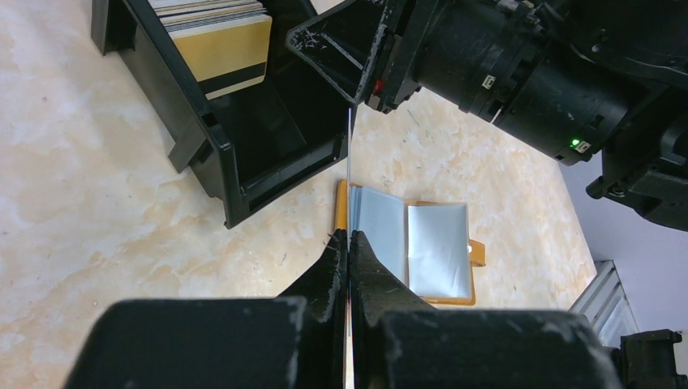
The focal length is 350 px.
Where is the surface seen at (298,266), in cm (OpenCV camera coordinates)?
(-4.1, 5.7, 28.0)

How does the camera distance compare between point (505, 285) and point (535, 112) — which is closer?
point (535, 112)

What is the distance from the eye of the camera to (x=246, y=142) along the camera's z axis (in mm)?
276

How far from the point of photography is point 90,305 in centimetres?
19.6

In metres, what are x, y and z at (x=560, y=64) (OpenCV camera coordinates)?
(0.105, -0.065, 0.173)

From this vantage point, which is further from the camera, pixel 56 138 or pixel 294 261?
pixel 294 261

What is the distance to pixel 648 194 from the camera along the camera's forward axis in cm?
17.2

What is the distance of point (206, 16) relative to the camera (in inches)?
9.05

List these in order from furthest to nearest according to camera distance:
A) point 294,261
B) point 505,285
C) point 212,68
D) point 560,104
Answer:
1. point 505,285
2. point 294,261
3. point 212,68
4. point 560,104

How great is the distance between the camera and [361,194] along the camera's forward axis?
320mm

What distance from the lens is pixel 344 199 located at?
315mm

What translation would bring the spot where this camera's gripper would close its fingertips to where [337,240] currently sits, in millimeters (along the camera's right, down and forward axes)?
(-4, -2, -17)

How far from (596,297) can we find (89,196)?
28.87 inches

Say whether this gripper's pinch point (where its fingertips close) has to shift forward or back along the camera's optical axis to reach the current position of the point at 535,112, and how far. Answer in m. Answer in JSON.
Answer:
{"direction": "forward", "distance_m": 0.032}

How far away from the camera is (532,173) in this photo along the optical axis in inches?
22.58

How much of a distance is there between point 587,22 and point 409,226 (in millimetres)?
233

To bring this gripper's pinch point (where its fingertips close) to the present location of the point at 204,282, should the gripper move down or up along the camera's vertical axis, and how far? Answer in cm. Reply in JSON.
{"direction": "down", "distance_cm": 4.0}

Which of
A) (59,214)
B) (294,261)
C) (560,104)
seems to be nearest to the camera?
(560,104)

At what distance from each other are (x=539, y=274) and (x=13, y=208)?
1.876 ft

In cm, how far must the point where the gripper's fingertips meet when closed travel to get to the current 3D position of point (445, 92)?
11.4

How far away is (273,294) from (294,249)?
0.039 metres

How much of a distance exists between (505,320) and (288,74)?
27.3 centimetres

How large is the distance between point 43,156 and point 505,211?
496mm

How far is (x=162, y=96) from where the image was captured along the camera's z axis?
0.218 metres

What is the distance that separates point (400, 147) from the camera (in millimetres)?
390

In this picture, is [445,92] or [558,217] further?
[558,217]

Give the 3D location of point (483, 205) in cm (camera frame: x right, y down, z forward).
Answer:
(17.6, 1.4, 46.2)
